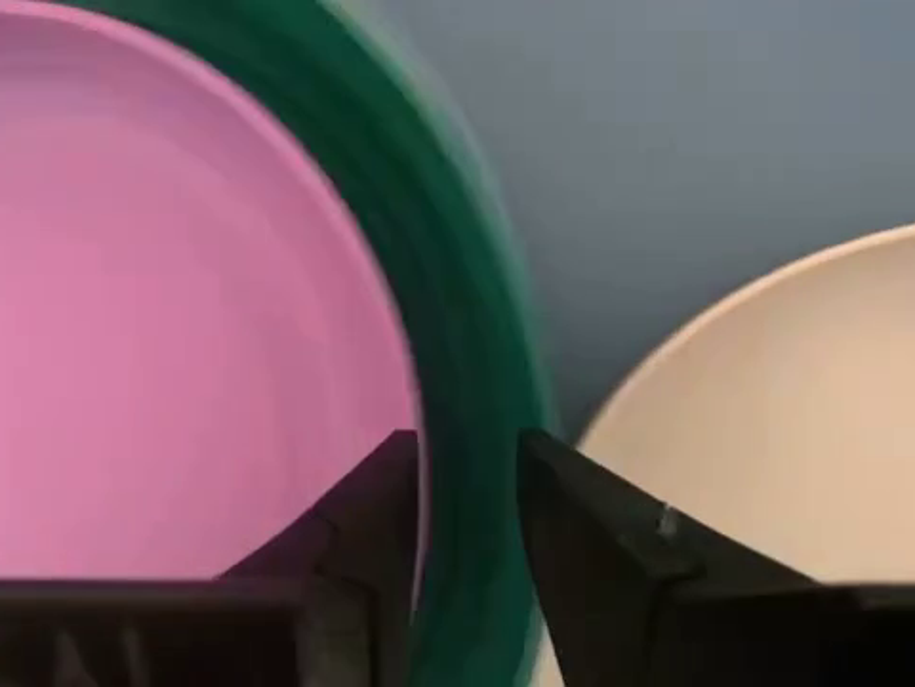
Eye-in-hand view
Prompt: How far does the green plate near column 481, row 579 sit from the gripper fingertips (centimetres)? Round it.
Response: The fingertips are 3 centimetres from the green plate near column 481, row 579.

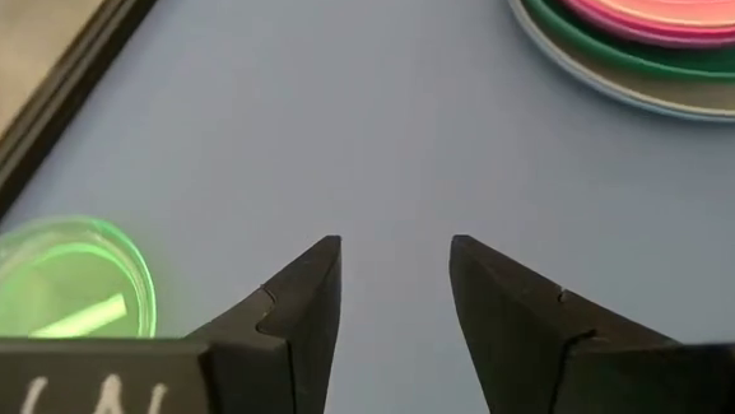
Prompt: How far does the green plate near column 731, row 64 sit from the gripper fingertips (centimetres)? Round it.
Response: The fingertips are 29 centimetres from the green plate near column 731, row 64.

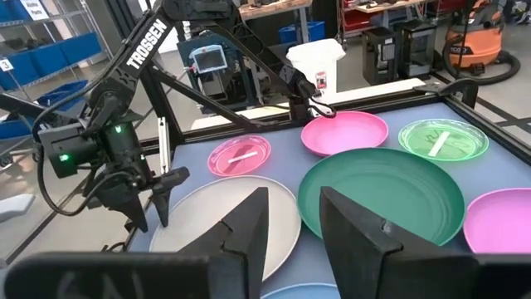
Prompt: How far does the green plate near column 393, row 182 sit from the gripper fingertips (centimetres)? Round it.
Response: The fingertips are 43 centimetres from the green plate near column 393, row 182.

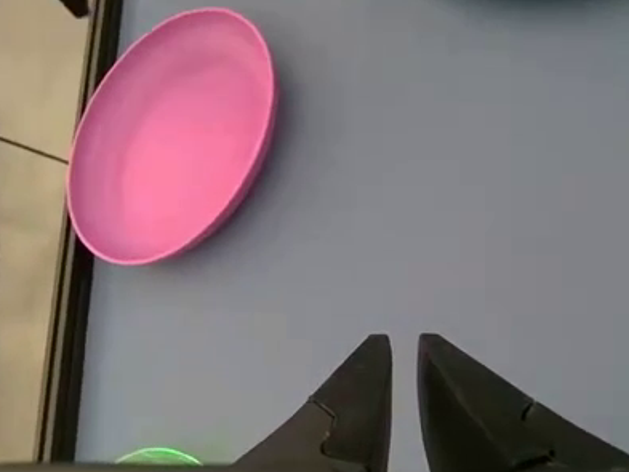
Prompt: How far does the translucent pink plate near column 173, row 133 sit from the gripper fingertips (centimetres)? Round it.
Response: The fingertips are 35 centimetres from the translucent pink plate near column 173, row 133.

